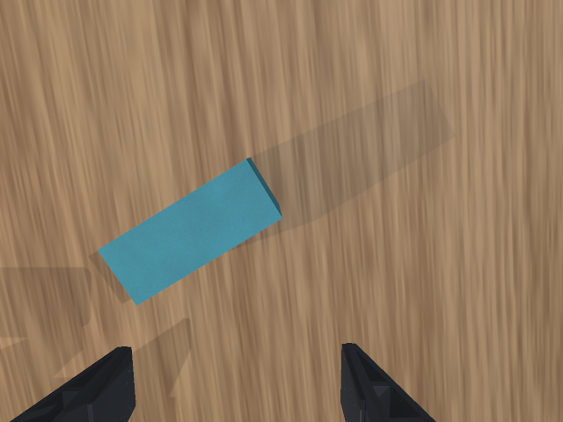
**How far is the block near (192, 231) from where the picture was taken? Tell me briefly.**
In this image, the depth of the block near (192, 231) is roughly 0.22 m.

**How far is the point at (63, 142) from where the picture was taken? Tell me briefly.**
In this image, the depth of the point at (63, 142) is roughly 0.27 m.

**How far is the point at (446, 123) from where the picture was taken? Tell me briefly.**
In this image, the depth of the point at (446, 123) is roughly 0.27 m.

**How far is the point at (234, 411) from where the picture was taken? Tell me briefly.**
In this image, the depth of the point at (234, 411) is roughly 0.30 m.

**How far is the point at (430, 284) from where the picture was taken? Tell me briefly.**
In this image, the depth of the point at (430, 284) is roughly 0.29 m.

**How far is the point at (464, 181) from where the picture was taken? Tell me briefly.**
In this image, the depth of the point at (464, 181) is roughly 0.28 m.

